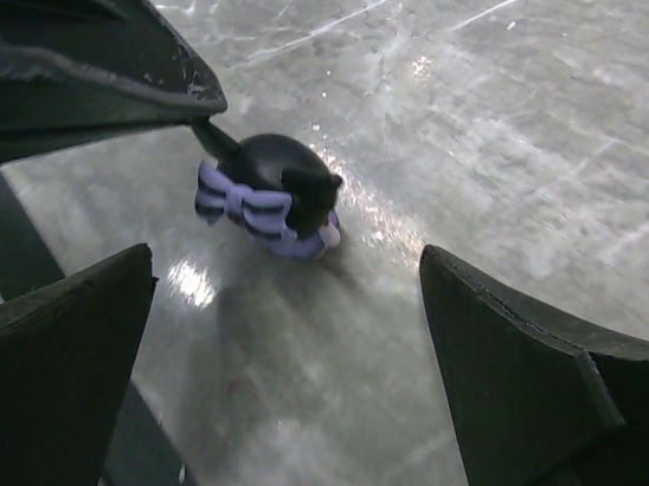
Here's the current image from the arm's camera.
From the camera, how far is the toy at [270, 183]? Measure in m. A rough figure will do. Number only. Answer: 0.13
Is the robot's tool lined up with the toy at [270, 183], allowing 0.01 m of error? Answer: No
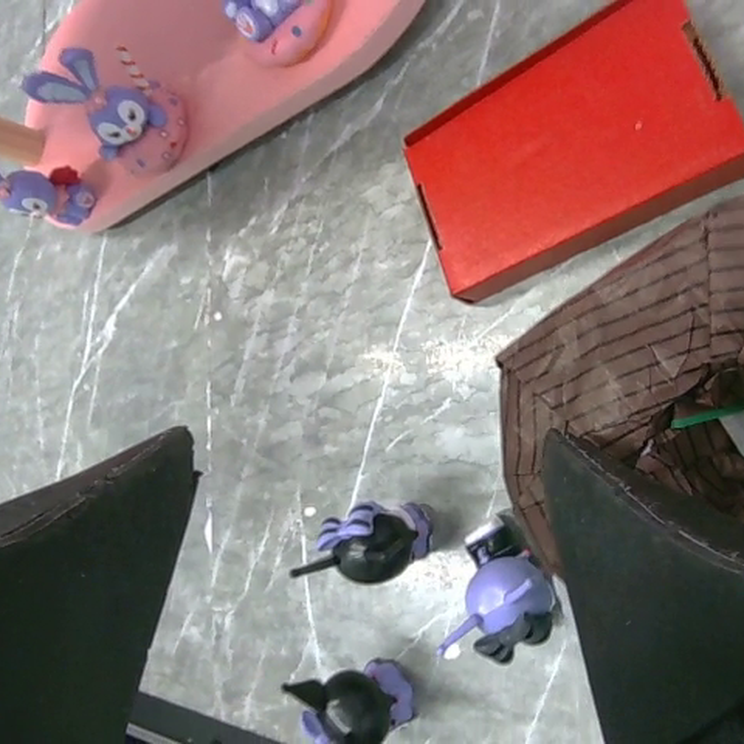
From the camera, how far is the red box at [616, 124]? Measure in m. A rough figure will do. Number only. Answer: 0.24
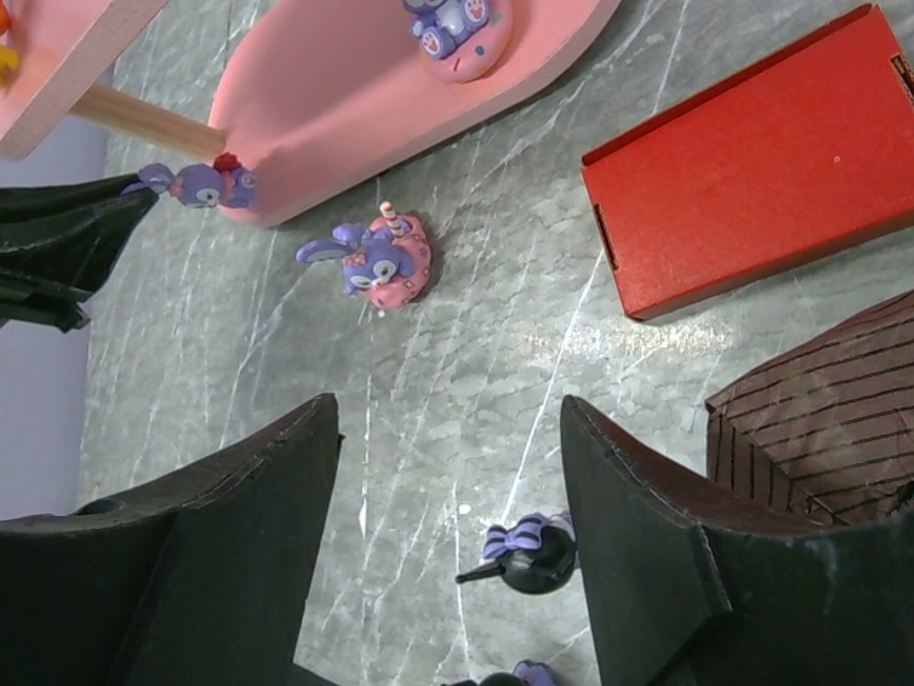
From the camera, how far is the lilac toy at [223, 182]? Measure in m. A rough figure will do. Number only. Answer: 0.40
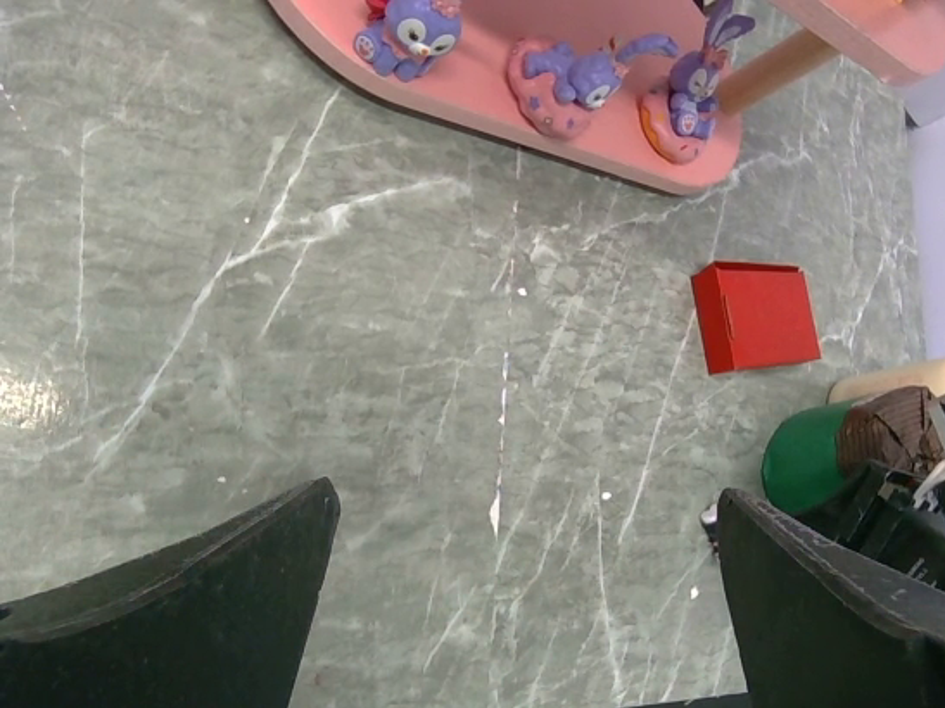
From the camera, how far is the green cylinder at [800, 474]? Measure in m. A rough figure will do. Number only. Answer: 0.52
